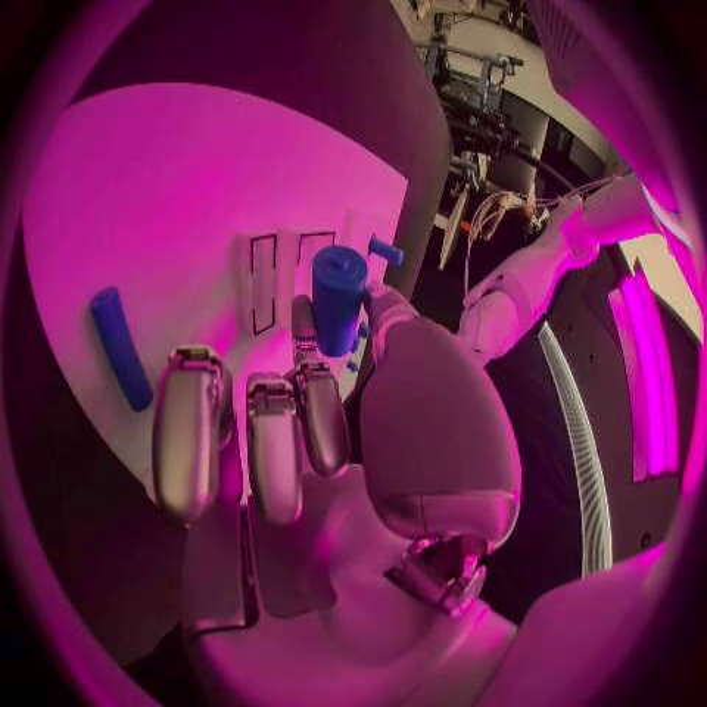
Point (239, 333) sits 133 mm from the camera.
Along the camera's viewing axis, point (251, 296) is 117 mm out.
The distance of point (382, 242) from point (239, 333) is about 184 mm.
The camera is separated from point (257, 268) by 111 mm.
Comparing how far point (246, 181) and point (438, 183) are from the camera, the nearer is point (246, 181).
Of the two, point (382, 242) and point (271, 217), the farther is point (382, 242).
